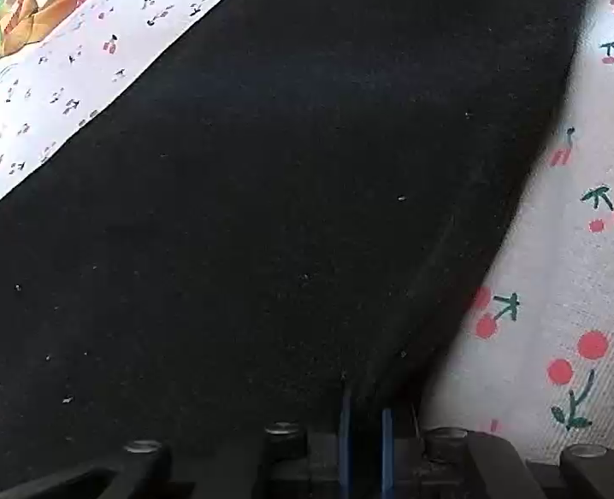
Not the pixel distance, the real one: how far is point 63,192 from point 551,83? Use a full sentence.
The distance separating point 63,192 and point 551,83 is roughly 16.6 cm.
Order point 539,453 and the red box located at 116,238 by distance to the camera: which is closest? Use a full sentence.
This image doesn't seem to have a red box in it.
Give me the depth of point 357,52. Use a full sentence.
The range from the camera to point 357,52 is 19.4 cm.
